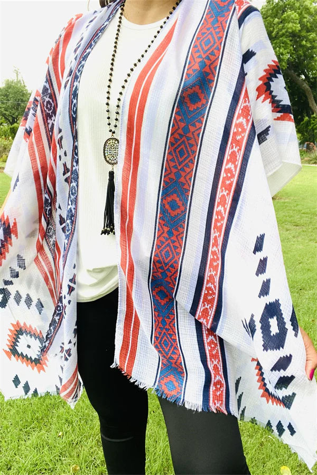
**Question:** Tell me the distance from the camera to the necklace pendant located at <111, 150>. I need it in meters. Leave out the unit.
**Answer:** 1.32

**Question:** Give the depth of the black tassel located at <109, 206> relative to the camera. I need it in meters. Leave out the unit.
**Answer:** 1.32

**Question:** Please tell me the depth of the white t-shirt located at <91, 150> as seen from the camera. I need it in meters. Leave out the unit.
**Answer:** 1.34

**Question:** Taking depth into account, what's the distance between the point at <149, 238> and the necklace pendant located at <111, 150> (meters)? Leave out the unit.
**Answer:** 0.18

**Question:** Range to the point at <173, 293> (meters)? Leave out the unit.
**Answer:** 1.29

**Question:** Depth to the point at <230, 250>, please. I need it in meters. Leave out the unit.
**Answer:** 1.23

**Question:** At what distance from the camera does the point at <284, 174> appear (meters)? Leave out the unit.
**Answer:** 1.26

**Question:** At what distance from the camera does the point at <149, 238> appear (meters)? Leave out the unit.
**Answer:** 1.29

